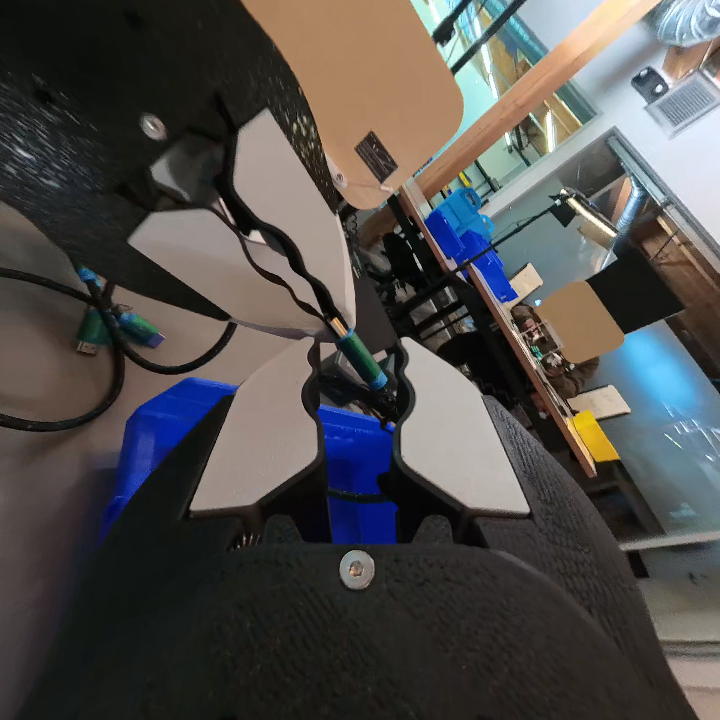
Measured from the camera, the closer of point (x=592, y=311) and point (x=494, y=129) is point (x=592, y=311).
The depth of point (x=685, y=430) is 277.8 cm.
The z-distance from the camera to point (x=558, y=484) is 6.8 cm.
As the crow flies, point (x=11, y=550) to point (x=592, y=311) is 172.9 cm.
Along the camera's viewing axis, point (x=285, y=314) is 13.1 cm out.
